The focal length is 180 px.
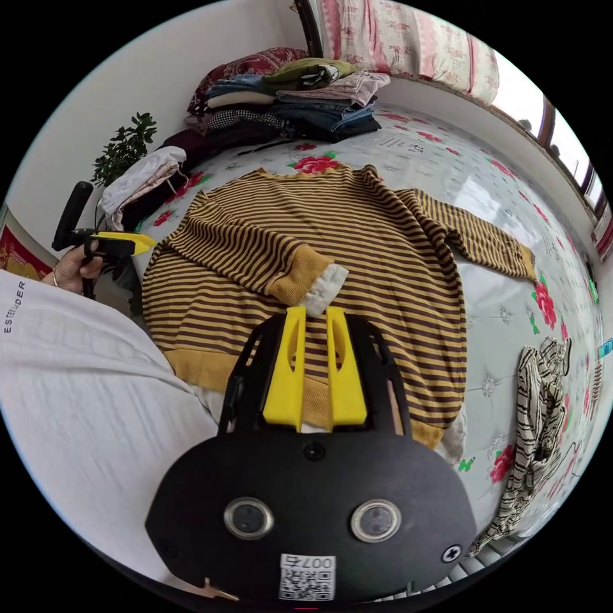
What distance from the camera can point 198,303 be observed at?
1.233ft

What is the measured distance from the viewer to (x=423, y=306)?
31.9cm

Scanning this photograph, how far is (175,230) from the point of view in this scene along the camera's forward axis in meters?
0.52

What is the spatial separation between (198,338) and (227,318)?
0.08 m

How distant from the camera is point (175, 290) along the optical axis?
0.41 metres

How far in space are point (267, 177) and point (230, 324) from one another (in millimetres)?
569

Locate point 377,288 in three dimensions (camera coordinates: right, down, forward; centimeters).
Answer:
(13.9, -5.2, 34.8)

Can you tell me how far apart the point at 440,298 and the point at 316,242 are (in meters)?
0.31

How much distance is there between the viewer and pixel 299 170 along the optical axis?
58.0 centimetres

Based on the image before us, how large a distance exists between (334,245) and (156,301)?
517 mm

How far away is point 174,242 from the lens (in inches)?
19.19

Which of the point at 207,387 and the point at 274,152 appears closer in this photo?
the point at 207,387

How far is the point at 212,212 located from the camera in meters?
0.52

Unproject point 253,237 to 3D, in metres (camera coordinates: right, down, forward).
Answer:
(-0.133, -0.187, 0.407)

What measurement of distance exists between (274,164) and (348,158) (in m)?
0.33

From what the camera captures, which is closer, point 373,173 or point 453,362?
point 453,362

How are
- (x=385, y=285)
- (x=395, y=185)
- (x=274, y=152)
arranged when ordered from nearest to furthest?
(x=385, y=285) < (x=395, y=185) < (x=274, y=152)

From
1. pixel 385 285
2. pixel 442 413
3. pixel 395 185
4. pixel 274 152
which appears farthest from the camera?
pixel 274 152

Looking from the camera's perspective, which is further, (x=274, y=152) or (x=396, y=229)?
(x=274, y=152)

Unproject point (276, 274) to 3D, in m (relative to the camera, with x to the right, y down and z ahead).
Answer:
(-0.065, -0.080, 0.364)

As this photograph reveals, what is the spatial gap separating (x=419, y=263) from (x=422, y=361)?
214 mm

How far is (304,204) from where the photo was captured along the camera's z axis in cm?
46.3

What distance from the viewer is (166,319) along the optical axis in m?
0.38
